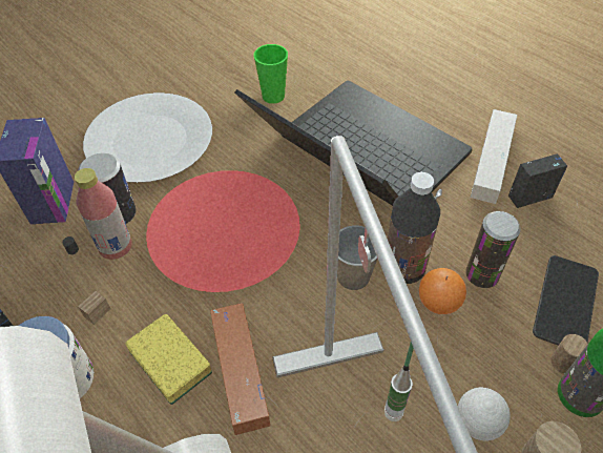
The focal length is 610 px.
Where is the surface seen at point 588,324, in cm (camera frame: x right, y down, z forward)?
(42.9, 14.6, 90.9)

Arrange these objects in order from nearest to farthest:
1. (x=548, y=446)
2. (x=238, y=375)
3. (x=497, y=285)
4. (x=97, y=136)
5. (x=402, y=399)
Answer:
(x=402, y=399), (x=548, y=446), (x=238, y=375), (x=497, y=285), (x=97, y=136)

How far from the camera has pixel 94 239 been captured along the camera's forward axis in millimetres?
968

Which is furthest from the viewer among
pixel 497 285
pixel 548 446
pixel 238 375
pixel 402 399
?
pixel 497 285

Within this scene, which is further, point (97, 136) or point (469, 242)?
point (97, 136)

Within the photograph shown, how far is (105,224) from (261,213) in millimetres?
261

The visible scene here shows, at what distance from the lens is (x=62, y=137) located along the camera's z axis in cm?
118.4

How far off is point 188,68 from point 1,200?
471 millimetres

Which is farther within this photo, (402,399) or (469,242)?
(469,242)

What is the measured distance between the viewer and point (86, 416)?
0.44 meters

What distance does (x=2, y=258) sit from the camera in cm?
100.8

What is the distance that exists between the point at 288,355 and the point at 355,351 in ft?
0.32

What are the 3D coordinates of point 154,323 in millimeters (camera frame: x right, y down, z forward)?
(-216, 142, 896)

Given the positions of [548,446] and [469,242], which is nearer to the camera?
[548,446]

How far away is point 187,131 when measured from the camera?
118.0 cm

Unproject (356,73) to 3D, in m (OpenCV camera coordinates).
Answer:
(0.118, -0.328, 1.292)

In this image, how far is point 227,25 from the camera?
140.5cm

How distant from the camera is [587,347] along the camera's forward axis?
76.5 centimetres

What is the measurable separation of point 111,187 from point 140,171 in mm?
147

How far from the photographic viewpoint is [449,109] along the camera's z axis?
121.7 cm

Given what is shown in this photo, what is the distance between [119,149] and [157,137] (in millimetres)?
75

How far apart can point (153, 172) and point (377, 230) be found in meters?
0.72

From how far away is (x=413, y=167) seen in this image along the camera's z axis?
1103 mm
